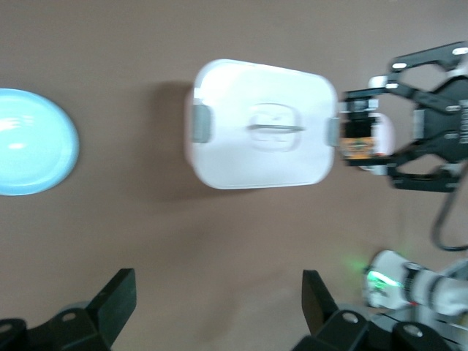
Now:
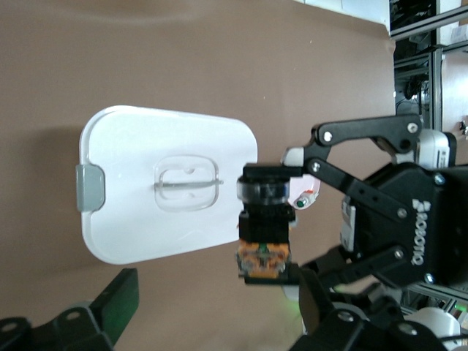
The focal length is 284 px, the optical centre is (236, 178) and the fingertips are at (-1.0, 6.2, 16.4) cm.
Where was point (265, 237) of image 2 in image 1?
[361, 133]
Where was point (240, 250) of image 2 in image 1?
[343, 143]
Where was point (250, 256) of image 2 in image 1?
[348, 146]
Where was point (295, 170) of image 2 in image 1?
[378, 90]
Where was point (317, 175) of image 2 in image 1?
[393, 91]
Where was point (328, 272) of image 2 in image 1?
[402, 153]
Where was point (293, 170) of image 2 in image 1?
[377, 90]
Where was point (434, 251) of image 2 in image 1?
out of view
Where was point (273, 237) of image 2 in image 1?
[367, 133]
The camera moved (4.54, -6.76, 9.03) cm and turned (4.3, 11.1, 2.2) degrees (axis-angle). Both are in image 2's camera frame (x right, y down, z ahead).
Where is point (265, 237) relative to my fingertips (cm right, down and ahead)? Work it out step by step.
In image 1: (361, 133)
Lens distortion: small
Corrected for the turn = (361, 133) rotated by (-4.3, -11.1, -2.2) degrees = (298, 153)
Shift in y = 153 - 237 = -84 px
Pixels from centre = 153 - 178 = -25 px
Depth = (focal length * move down - pixels from centre * move ahead) / shift = (284 * (-6.76) - (-25) * 9.03) / (-84) = (-1919.84 - (-225.75)) / (-84) = -1694.09 / (-84) = 20.2 cm
Right of the camera = (x - centre x) * depth / focal length = (265 - 236) * 20.2 / 284 = 2.1 cm
Down from the camera = (y - centre y) * depth / focal length = (237 - 178) * 20.2 / 284 = 4.2 cm
Offset = (right, down, depth) - fingertips = (2.1, 4.2, 20.2) - (-1.0, 6.2, 16.4) = (3.1, -2.0, 3.8) cm
Between the fingers? no
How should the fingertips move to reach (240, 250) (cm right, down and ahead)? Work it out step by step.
In image 1: (343, 143)
Lens distortion: small
Corrected for the turn = (343, 143) rotated by (-4.3, -11.1, -2.2) degrees = (282, 163)
Shift in y = 163 - 250 = -87 px
Pixels from centre = 163 - 178 = -15 px
Depth = (focal length * move down - pixels from centre * move ahead) / shift = (284 * (-6.76) - (-15) * 9.03) / (-87) = (-1919.84 - (-135.45)) / (-87) = -1784.39 / (-87) = 20.5 cm
Right of the camera = (x - centre x) * depth / focal length = (240 - 236) * 20.5 / 284 = 0.3 cm
Down from the camera = (y - centre y) * depth / focal length = (250 - 178) * 20.5 / 284 = 5.2 cm
Offset = (right, down, depth) - fingertips = (0.3, 5.2, 20.5) - (-1.0, 6.2, 16.4) = (1.3, -1.0, 4.1) cm
Between the fingers? no
